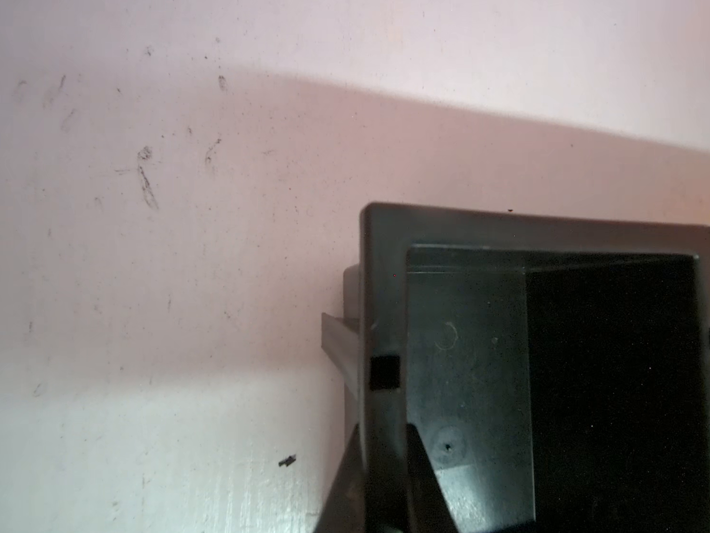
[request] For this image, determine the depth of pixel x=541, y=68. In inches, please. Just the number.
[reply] 7.1
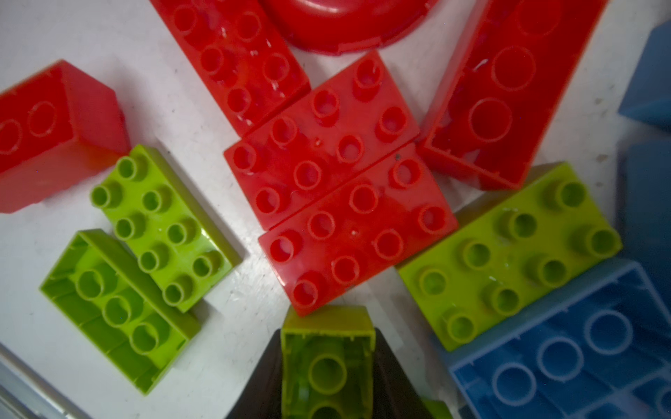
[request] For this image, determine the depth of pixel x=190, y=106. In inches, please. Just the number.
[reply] 4.1
